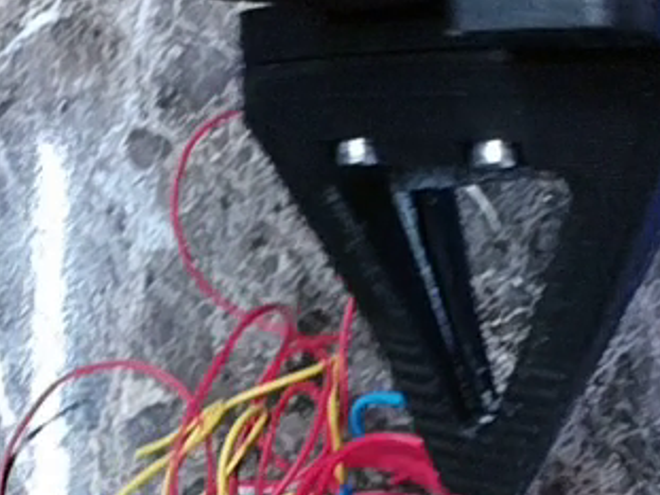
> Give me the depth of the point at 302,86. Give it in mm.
around 101 millimeters
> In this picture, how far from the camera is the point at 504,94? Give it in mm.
around 86 millimeters
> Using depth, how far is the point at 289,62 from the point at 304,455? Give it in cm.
around 13.3 centimeters
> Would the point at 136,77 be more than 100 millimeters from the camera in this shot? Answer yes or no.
yes
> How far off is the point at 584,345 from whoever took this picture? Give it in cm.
around 9.6 centimeters
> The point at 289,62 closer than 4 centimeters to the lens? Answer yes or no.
no
